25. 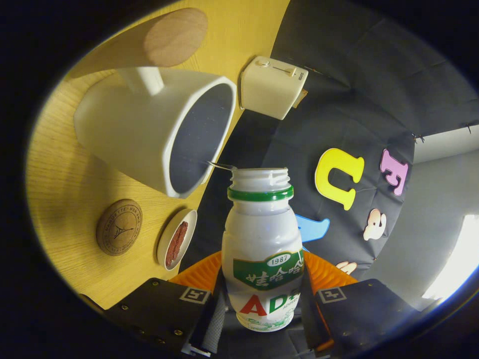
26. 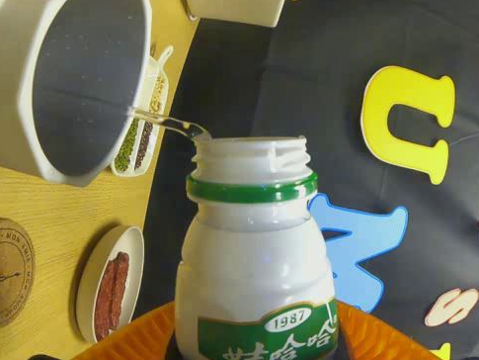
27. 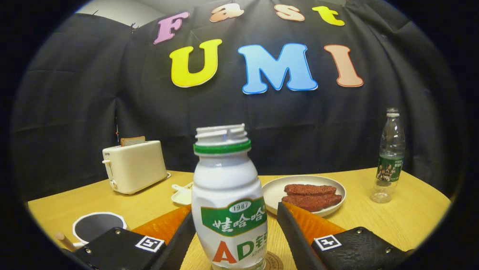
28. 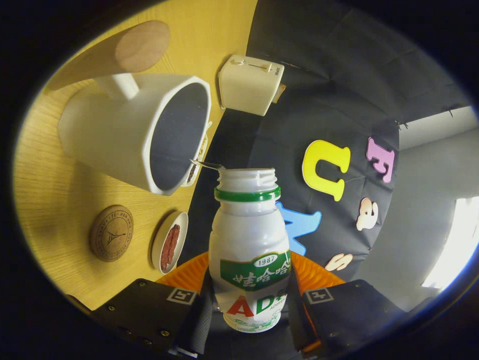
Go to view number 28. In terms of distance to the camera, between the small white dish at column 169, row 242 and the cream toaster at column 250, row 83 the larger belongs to the cream toaster.
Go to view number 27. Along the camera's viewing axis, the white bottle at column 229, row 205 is 8.7 cm out.
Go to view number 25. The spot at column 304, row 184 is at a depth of 77.1 cm.
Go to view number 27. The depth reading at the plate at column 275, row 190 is 34.8 cm.
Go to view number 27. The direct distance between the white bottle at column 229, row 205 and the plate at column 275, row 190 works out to 29.6 cm.
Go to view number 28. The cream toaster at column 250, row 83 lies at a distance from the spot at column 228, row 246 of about 49.7 cm.
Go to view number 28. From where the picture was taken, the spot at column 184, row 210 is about 46.2 cm away.
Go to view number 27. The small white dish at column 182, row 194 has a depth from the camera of 36.9 cm.
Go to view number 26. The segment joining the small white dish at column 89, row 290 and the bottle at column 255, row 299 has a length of 23.7 cm.
